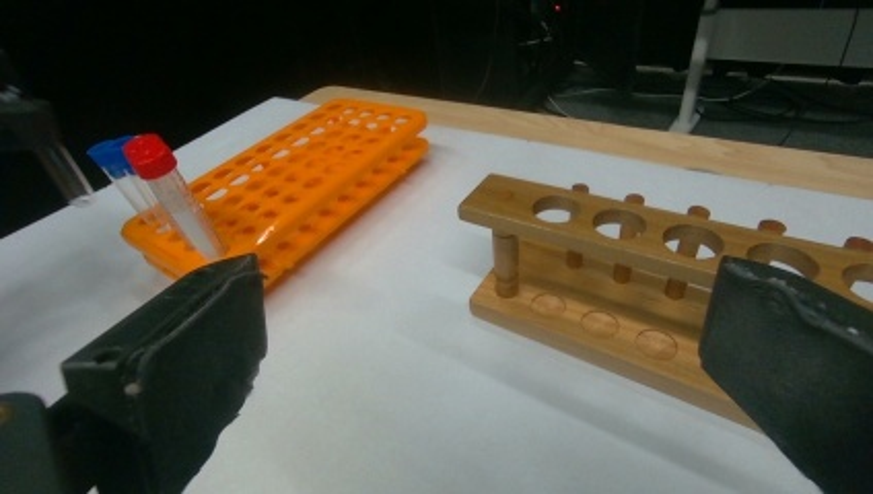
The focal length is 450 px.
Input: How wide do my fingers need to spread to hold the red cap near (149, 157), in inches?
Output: 0.8 in
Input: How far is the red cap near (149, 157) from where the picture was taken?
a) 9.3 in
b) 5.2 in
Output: a)
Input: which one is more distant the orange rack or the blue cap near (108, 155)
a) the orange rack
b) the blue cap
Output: a)
